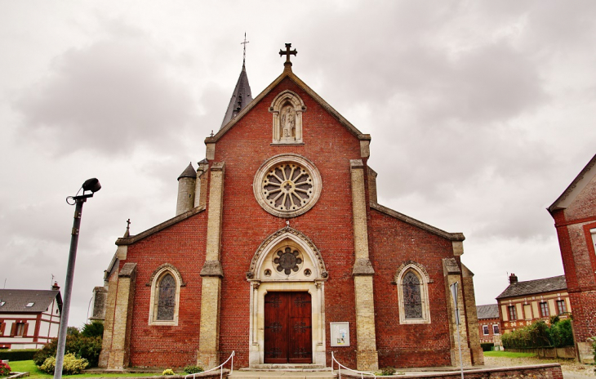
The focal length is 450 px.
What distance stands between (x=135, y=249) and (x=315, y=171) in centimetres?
832

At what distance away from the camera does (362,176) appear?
1908 centimetres

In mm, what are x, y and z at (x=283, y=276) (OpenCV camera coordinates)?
(-586, 3567, 18297)

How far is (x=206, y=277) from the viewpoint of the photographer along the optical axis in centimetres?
1758

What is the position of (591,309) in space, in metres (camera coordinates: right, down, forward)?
(12.52, 5.10, 19.03)

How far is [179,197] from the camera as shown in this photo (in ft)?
104

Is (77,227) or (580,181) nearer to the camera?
(77,227)

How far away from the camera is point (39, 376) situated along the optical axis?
15266mm

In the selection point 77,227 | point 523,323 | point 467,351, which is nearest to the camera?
point 77,227

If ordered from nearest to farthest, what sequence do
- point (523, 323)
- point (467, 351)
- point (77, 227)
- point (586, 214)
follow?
point (77, 227), point (467, 351), point (586, 214), point (523, 323)

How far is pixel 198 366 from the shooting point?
16.4 metres

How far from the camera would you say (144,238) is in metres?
18.7

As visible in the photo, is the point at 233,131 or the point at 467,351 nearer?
the point at 467,351

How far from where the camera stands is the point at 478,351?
17156 millimetres

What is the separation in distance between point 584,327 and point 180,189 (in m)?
24.9

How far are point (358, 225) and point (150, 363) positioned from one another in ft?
32.2

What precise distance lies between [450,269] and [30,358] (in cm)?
3279

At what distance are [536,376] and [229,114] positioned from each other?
28.8m

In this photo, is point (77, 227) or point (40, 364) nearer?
point (77, 227)

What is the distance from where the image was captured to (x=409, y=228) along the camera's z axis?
18781 mm

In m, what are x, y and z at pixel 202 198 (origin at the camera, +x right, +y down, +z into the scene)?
(-5.27, 0.47, 24.50)

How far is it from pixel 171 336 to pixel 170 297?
150cm

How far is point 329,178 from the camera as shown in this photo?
19484mm
